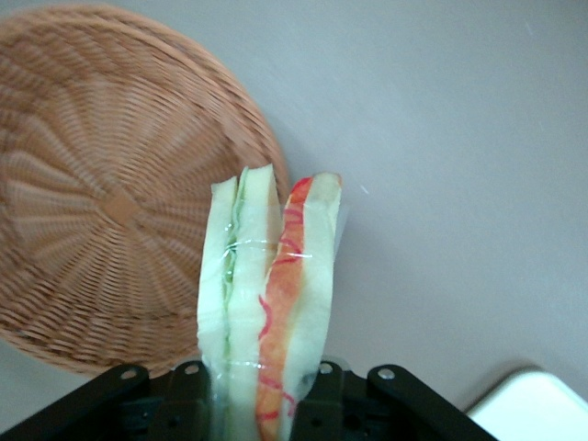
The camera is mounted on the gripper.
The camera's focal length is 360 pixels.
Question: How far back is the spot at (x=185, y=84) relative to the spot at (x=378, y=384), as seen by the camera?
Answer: 6.5 in.

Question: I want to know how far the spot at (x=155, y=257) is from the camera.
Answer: 12.8 in.

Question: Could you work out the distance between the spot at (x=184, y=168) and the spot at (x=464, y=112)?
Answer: 9.6 in.

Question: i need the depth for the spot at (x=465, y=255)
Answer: 13.1 in.

